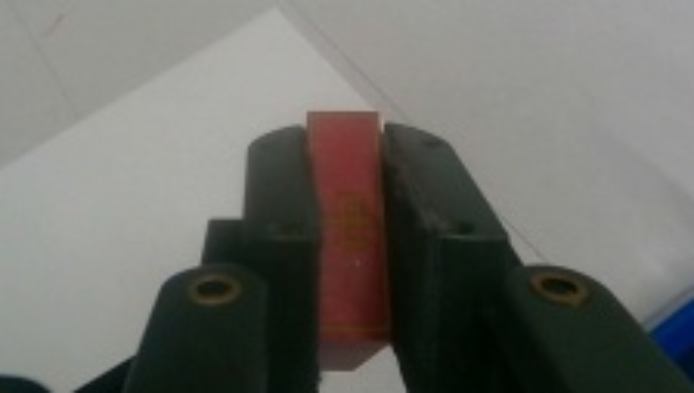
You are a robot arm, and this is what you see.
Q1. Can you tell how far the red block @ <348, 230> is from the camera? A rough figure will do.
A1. 10 cm

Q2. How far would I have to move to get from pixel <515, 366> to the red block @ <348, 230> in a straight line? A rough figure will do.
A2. 3 cm

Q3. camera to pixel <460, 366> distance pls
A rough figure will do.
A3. 8 cm

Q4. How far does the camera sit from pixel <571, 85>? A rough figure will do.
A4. 23 cm

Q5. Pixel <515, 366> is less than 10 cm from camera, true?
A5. yep

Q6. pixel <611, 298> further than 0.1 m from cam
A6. nope

